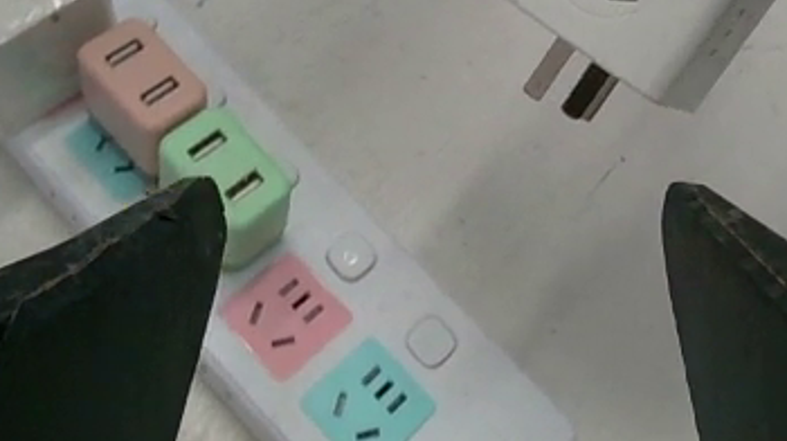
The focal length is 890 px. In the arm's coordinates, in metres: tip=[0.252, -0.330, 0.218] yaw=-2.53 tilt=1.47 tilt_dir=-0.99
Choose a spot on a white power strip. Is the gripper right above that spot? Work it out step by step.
White power strip: at (480, 437)
Spot straight below the gripper: (311, 431)
Offset right in the picture ≈ 0.057 m
Offset up in the picture ≈ 0.001 m
Picture right, in the arm's axes = (cos(yaw), sin(yaw)) = (cos(-2.53), sin(-2.53)) = (-0.819, -0.574)
Picture up, in the arm's axes = (-sin(yaw), cos(yaw)) = (0.574, -0.819)
Move = offset right · picture right + offset up · picture up = 0.057 · (-0.819, -0.574) + 0.001 · (0.574, -0.819) = (-0.046, -0.034) m
New position = tip + move = (0.252, -0.330) + (-0.046, -0.034) = (0.206, -0.364) m
Distance to move = √((-0.046)² + (-0.034)²) = 0.057 m
Lined up (within 0.02 m)? 0.057 ≥ 0.02, so no
